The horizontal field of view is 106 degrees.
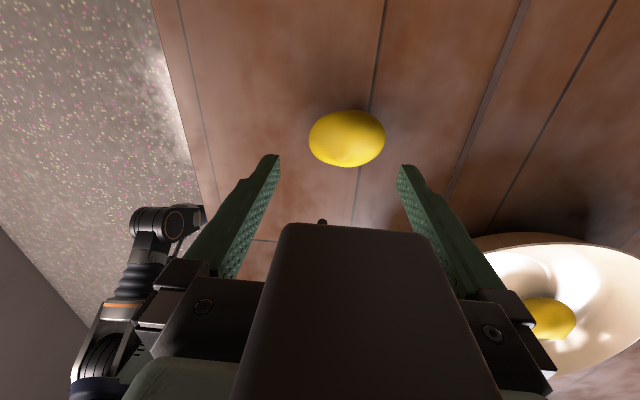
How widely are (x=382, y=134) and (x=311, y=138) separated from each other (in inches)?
2.04

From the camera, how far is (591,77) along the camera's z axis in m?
0.172

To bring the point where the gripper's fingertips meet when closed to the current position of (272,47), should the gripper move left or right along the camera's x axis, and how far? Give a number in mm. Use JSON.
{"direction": "left", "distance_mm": 47}

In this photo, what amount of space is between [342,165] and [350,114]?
4.1 centimetres

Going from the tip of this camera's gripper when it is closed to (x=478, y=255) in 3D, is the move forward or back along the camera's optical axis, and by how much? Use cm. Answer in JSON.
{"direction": "back", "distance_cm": 7.6}

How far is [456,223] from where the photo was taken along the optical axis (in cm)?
10.7

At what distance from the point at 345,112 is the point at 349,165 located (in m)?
0.041

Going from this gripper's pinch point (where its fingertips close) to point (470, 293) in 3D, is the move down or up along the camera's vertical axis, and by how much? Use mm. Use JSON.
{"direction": "down", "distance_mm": 50}

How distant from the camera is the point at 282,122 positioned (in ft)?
0.670

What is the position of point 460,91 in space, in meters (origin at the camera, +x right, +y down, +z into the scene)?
(0.106, -0.082, 0.182)

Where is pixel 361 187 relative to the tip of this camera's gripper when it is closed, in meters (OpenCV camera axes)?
(0.027, 0.008, 0.066)

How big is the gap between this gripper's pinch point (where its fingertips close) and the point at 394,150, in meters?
0.072

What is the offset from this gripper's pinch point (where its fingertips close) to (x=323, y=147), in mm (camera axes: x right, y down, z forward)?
(-10, -18, 11)

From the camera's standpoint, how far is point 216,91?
19.4 centimetres

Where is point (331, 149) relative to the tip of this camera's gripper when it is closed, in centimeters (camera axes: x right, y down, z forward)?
(-0.5, -1.6, 0.8)

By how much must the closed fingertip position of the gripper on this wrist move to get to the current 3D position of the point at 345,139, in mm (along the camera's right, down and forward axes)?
(5, -21, -1)

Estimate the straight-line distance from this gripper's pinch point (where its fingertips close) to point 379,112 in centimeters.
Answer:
6.7

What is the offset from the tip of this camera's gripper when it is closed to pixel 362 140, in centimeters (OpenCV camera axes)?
(1.6, -2.1, 0.0)

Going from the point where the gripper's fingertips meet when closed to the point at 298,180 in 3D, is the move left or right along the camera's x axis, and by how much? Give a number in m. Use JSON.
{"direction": "left", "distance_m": 0.034}

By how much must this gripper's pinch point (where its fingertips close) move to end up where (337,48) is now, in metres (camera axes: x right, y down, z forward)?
(0.000, -0.088, 0.006)
